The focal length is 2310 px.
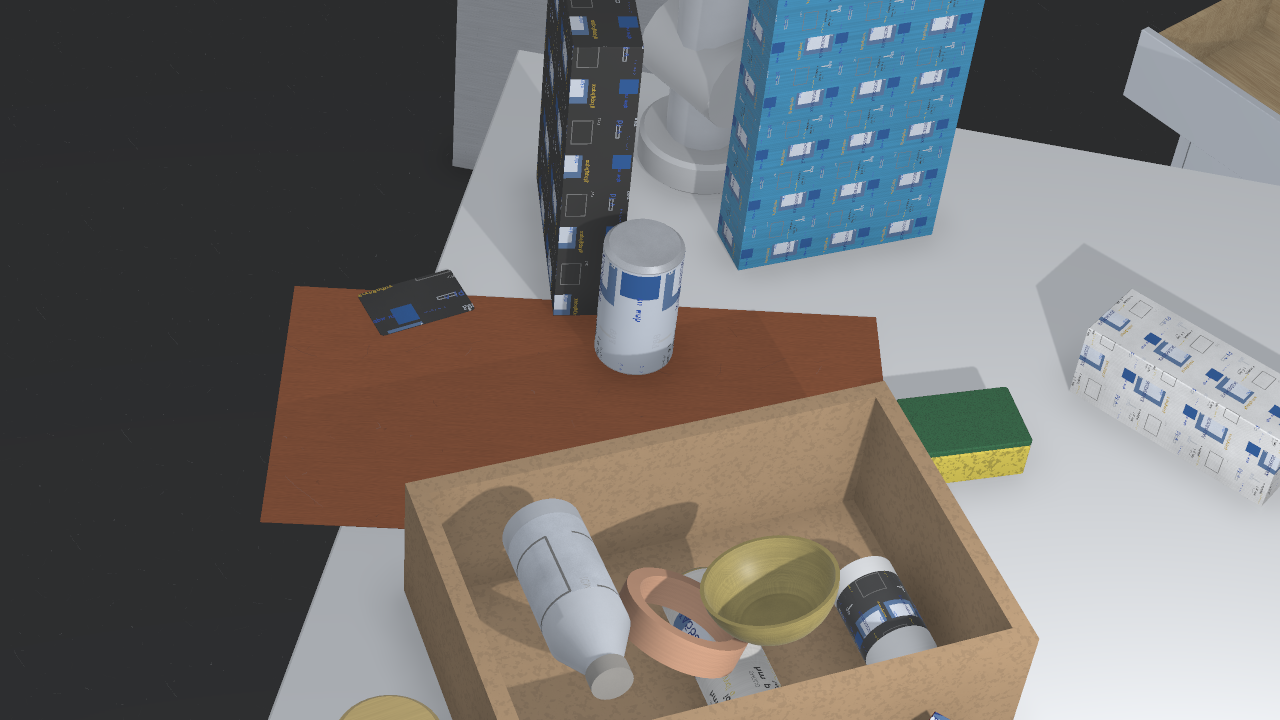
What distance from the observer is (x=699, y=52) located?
200.5 cm

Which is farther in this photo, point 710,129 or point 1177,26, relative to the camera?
point 1177,26

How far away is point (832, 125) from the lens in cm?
193.6

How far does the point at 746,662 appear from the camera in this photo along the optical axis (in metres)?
1.65

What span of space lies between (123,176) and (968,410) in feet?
5.94

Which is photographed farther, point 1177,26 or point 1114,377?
point 1177,26

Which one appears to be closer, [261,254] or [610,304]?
[610,304]

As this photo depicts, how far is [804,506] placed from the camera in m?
1.82

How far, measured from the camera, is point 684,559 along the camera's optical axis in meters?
1.78

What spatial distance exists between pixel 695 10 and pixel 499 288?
0.29 m

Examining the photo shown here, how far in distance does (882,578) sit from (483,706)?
1.104ft

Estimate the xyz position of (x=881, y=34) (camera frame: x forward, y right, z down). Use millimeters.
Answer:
(1882, 197, -265)

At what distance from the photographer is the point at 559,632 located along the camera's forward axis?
61.32 inches

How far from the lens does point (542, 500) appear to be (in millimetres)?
1635

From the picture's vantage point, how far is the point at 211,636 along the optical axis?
108.83 inches

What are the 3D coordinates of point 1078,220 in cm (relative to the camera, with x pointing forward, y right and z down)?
(210.8, 40.0, -12.7)

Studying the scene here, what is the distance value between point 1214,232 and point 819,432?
1.805ft

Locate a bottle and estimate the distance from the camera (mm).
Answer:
(571, 593), 1566 mm
